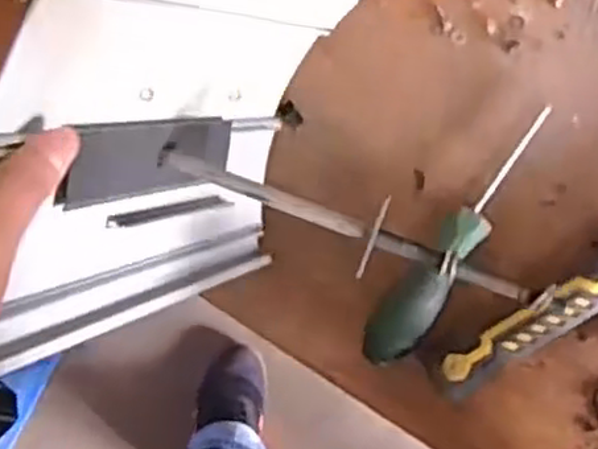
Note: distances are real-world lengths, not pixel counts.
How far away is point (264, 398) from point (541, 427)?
67.8 cm

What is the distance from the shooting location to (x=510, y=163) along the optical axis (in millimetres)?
559

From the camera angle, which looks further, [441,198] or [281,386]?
[281,386]

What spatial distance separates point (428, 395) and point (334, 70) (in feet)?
0.72

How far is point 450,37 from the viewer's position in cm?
57.5

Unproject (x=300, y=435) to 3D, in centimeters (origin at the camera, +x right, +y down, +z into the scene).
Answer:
(0.2, 28.7, 120.0)

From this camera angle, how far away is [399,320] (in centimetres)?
54.1

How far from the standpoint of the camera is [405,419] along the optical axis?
574mm

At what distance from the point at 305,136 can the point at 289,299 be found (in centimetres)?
10.7

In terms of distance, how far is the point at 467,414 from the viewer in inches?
22.26

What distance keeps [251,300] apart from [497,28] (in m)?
0.23

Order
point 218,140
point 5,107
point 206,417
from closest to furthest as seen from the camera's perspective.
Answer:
point 5,107 → point 218,140 → point 206,417

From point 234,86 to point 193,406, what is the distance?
2.669 ft

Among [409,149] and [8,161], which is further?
[409,149]

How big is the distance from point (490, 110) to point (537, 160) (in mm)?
45

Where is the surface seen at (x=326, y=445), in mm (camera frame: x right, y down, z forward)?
(38, 302, 1203)

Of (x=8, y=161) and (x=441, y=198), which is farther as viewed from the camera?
(x=441, y=198)

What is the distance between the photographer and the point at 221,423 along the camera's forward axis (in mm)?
1147

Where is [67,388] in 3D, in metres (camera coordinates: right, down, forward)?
(-0.325, 0.231, 1.231)

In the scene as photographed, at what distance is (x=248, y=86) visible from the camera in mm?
483

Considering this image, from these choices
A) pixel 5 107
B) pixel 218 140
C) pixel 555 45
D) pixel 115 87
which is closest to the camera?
pixel 5 107

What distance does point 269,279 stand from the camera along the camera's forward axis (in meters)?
0.56

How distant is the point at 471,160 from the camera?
57.0cm
